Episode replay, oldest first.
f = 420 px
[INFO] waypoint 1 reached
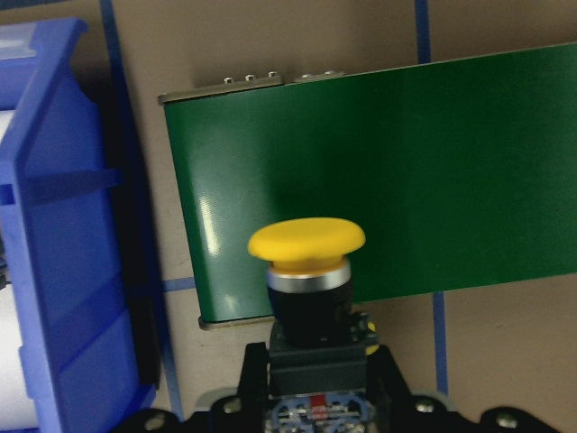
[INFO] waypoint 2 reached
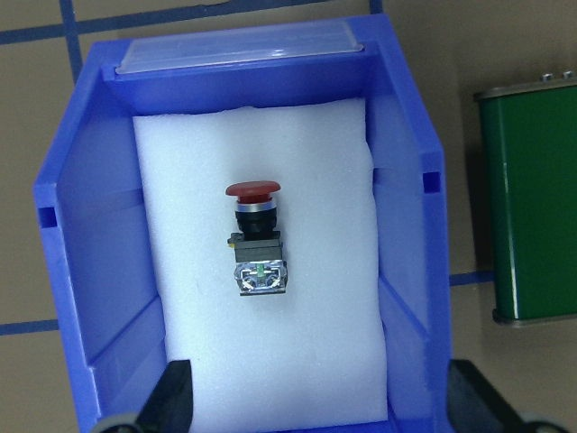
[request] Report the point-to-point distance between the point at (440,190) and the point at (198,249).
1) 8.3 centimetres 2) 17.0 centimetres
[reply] 2
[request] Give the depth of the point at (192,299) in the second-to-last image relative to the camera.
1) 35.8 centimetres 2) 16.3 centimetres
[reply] 1
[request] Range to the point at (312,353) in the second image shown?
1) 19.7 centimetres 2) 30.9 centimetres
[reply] 2
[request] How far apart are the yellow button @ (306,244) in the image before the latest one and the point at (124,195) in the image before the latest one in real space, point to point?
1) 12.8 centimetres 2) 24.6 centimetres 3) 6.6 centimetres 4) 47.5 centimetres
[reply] 2
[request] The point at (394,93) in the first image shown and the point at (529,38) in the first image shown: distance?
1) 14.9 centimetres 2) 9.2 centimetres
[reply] 1
